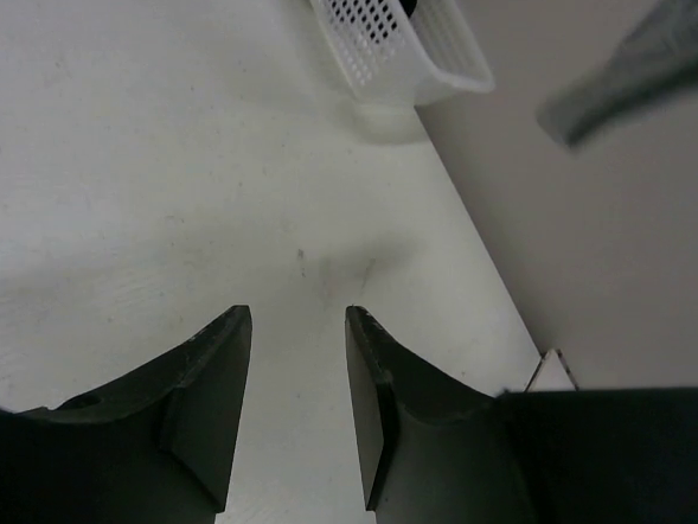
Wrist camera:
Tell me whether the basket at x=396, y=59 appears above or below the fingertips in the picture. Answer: Above.
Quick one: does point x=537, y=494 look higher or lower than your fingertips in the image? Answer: Lower.
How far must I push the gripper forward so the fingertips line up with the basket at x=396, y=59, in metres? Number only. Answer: 0.401
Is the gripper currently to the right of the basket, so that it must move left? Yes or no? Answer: No.
